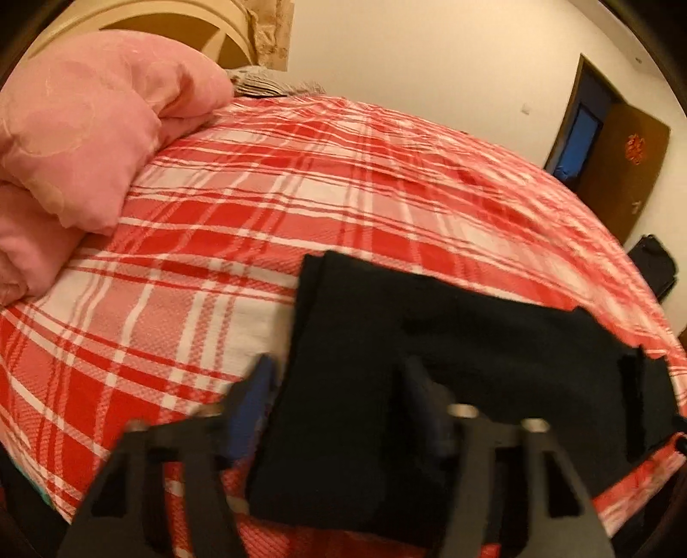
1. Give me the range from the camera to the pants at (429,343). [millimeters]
121 mm
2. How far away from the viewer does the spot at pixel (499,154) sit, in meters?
0.890 m
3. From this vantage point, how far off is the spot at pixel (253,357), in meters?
0.119 m
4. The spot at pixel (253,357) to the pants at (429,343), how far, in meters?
0.086 m
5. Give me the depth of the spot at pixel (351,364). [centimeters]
10.5 cm
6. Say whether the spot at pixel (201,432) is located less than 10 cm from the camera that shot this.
yes
